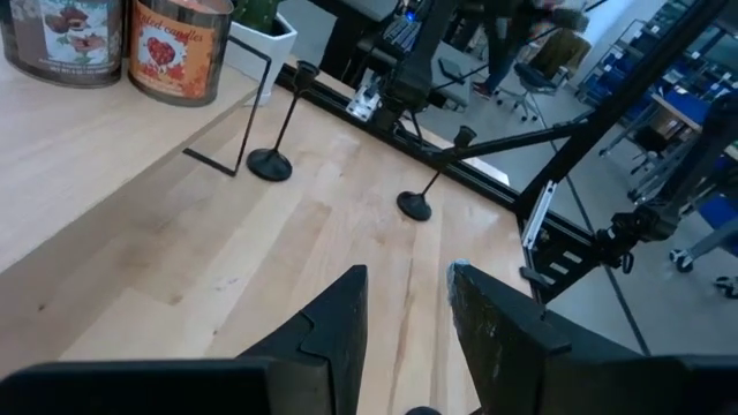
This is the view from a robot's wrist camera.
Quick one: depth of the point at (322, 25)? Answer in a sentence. The range from the camera to the point at (322, 25) is 1.112 m.
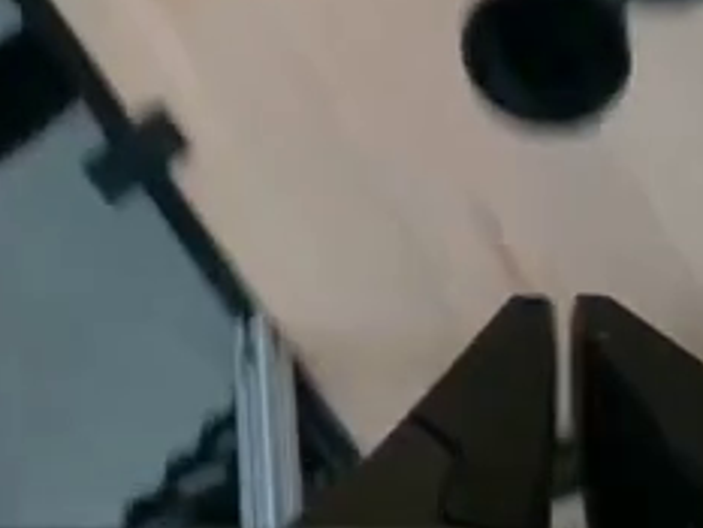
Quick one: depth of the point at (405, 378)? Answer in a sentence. The range from the camera to the point at (405, 378) is 0.449 m.
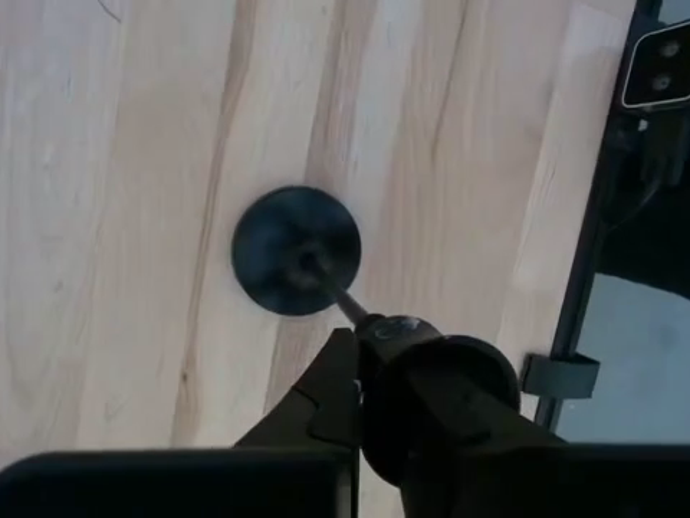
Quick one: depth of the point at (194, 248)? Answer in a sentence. The range from the camera to the point at (194, 248) is 0.224 m.
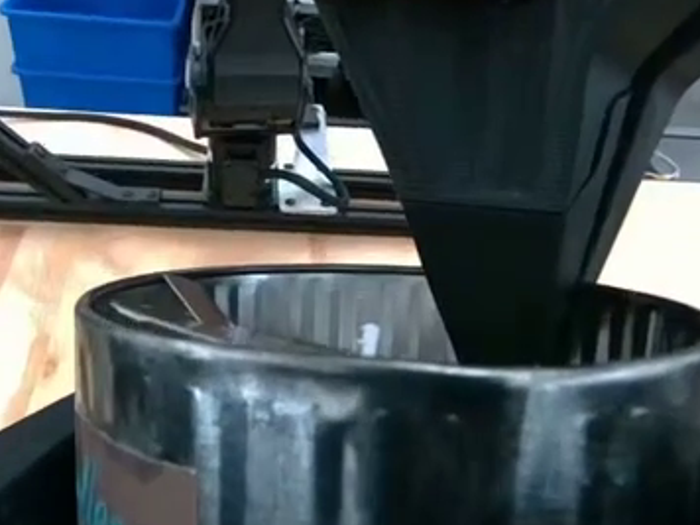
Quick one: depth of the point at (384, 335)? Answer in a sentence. The range from the camera to the point at (384, 335) is 0.124 m.
